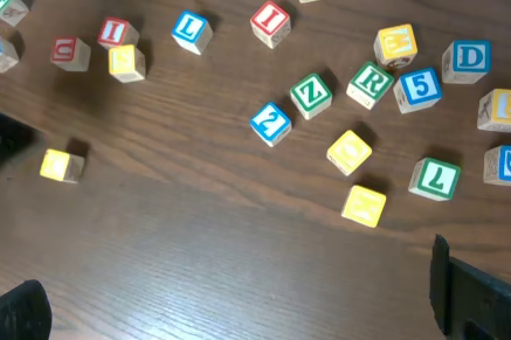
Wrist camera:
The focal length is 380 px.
**Tell me the sideways offset of the block @ <505, 105> relative to the end effector. I need it in centimetres.**
right by 24.1

**How far does the yellow cube @ <365, 202> sit to either side of the jaws (centimetres)?**
right by 12.2

**Please estimate how far the yellow cube @ <365, 202> lies ahead of the gripper tips along its pointing axis. I need it in centimetres.**
22.3

**How far in the gripper's pointing direction does the block @ <505, 105> lie beyond the fingertips (centimetres)?**
24.9

